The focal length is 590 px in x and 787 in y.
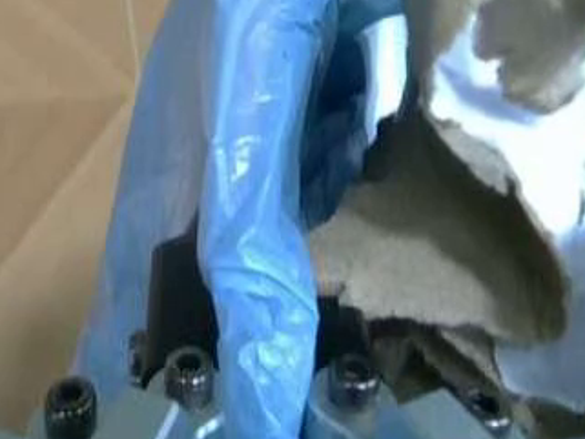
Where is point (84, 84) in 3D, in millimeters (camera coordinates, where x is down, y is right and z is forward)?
(-99, -203, 555)

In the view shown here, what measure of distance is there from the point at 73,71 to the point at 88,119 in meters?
0.045

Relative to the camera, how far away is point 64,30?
57.2 centimetres

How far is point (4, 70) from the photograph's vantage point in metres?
0.535

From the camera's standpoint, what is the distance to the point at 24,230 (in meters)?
0.485

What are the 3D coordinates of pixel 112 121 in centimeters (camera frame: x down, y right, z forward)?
(-7.1, -17.3, 54.9)

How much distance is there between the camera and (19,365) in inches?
17.49

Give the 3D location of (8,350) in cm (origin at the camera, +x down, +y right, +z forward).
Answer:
(8.0, -22.9, 44.6)

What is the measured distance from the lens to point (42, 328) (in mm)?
460

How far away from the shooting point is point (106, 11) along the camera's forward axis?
1.950 ft

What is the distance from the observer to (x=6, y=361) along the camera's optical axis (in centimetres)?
44.2

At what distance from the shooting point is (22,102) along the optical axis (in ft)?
1.733

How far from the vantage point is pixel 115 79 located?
567mm
